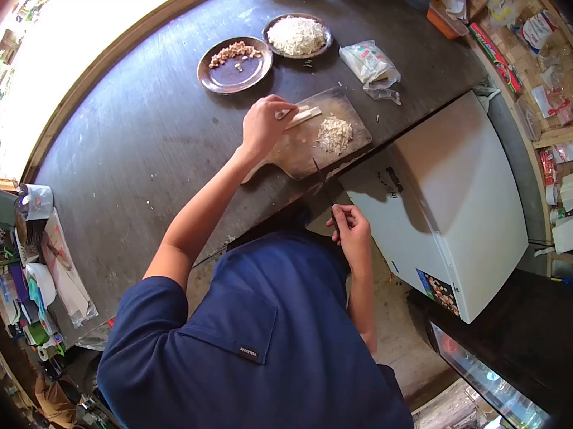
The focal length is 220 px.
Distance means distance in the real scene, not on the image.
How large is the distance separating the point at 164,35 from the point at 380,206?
113.9cm

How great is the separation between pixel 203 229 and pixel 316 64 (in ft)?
1.588

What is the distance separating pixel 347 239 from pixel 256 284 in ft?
0.644

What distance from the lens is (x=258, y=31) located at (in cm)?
46.0

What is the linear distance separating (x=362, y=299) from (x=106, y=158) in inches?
31.04

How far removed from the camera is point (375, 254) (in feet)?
4.483

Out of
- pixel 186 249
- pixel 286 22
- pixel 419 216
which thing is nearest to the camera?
pixel 186 249

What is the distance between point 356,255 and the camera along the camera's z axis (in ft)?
1.334

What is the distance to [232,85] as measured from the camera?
45.9cm

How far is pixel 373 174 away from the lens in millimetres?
836

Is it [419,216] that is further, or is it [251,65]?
[419,216]

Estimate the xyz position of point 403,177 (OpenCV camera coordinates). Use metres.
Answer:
(0.379, -0.116, 0.635)

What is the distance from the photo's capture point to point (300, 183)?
1.580 feet

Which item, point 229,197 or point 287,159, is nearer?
point 229,197

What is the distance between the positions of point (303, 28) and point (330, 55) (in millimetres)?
105

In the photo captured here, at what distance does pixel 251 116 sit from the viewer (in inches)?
15.12

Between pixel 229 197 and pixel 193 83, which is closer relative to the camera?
pixel 229 197

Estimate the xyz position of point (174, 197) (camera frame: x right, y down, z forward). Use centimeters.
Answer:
(-27.4, -4.0, 48.9)

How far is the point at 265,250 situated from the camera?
0.416m

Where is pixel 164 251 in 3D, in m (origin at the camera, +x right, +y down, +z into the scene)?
(-0.207, 0.065, 0.331)

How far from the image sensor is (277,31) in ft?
1.432

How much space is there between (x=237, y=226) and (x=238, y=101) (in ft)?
0.988

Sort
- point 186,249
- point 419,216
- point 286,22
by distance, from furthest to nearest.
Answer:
point 419,216, point 286,22, point 186,249
